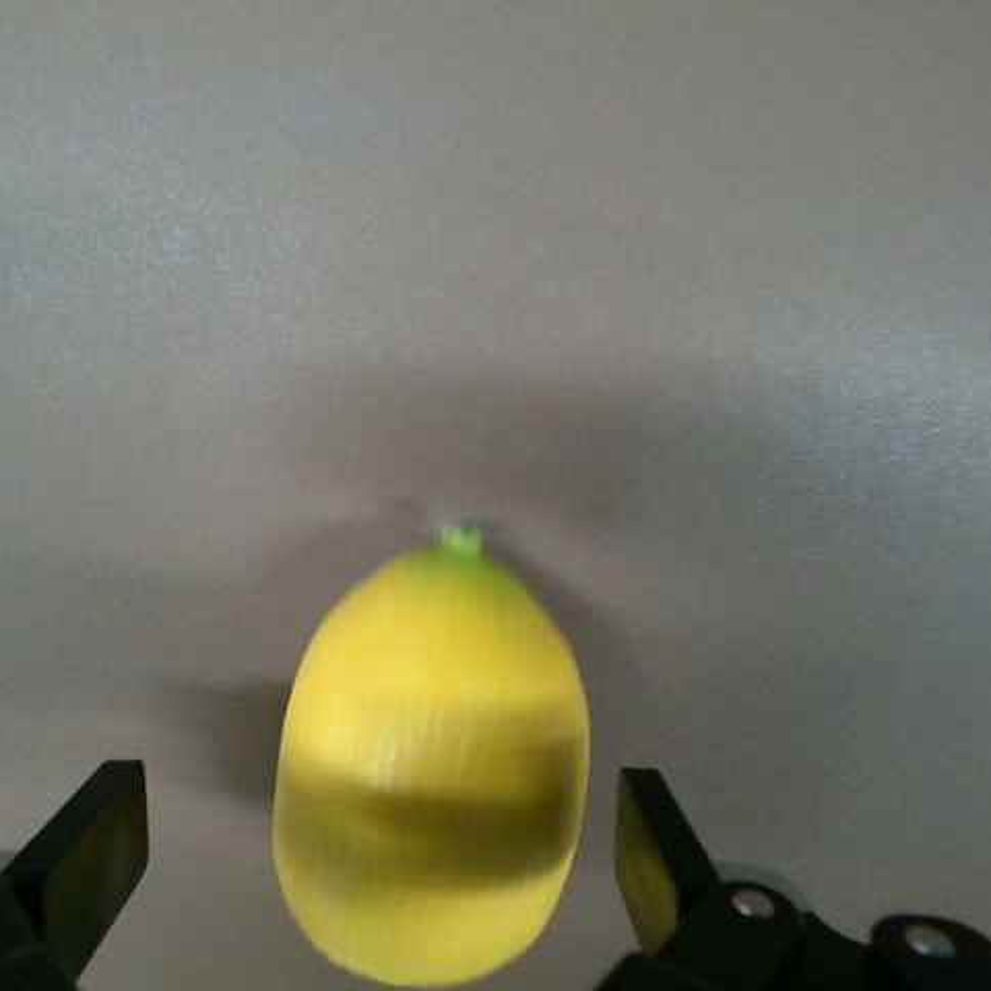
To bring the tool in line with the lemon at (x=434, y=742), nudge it right.
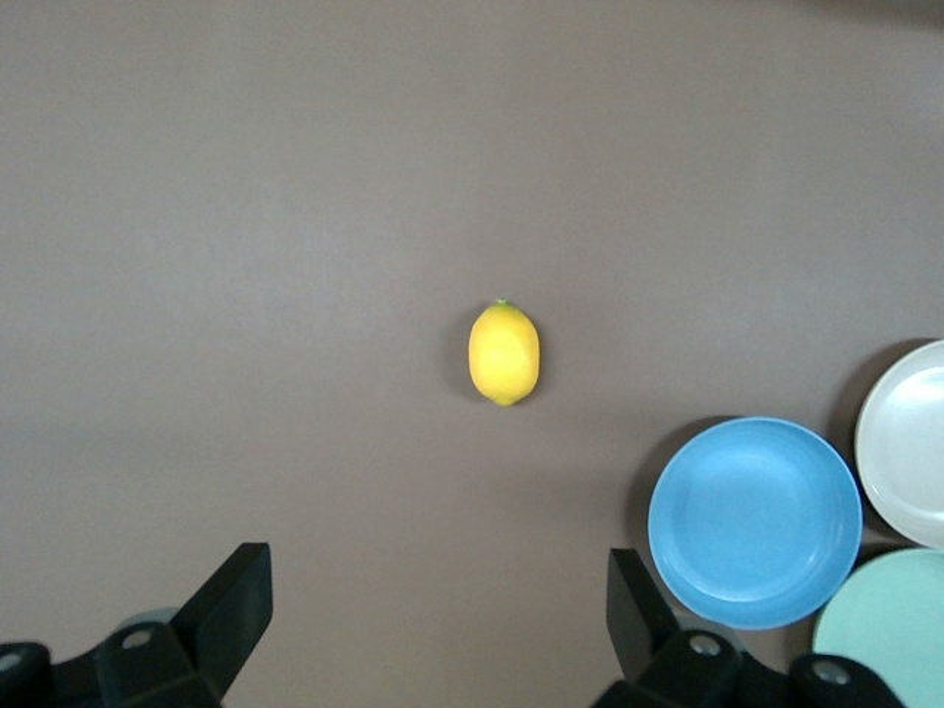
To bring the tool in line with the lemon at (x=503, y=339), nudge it right.
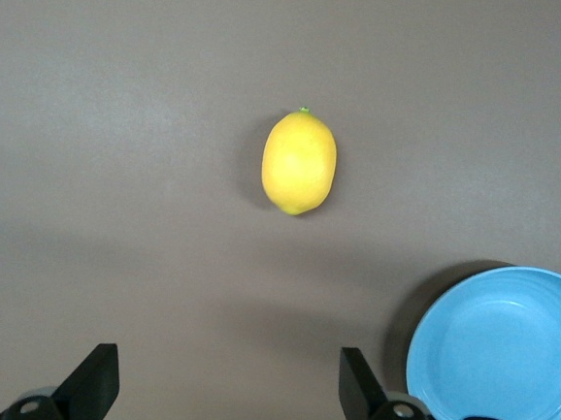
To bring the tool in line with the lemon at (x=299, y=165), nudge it right.
